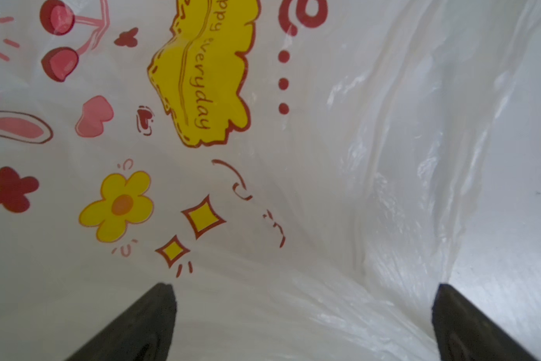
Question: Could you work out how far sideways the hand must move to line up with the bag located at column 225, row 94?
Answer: 5.4cm left, more or less.

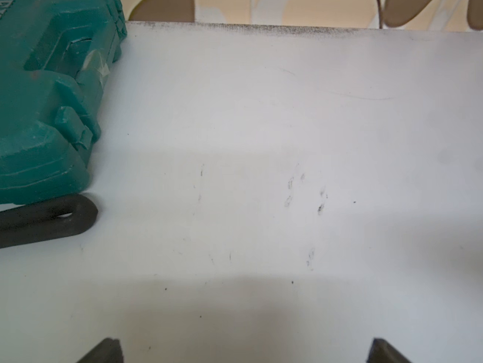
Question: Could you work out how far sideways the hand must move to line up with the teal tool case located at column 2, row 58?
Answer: 17.5cm left, more or less.

